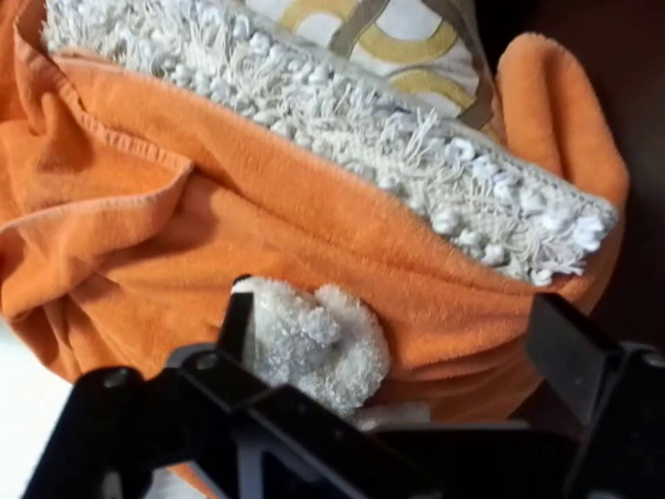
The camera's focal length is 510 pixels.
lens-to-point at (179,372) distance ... 0.11 m
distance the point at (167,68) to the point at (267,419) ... 0.34 m
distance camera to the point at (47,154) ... 0.38 m
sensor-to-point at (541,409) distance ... 0.51 m
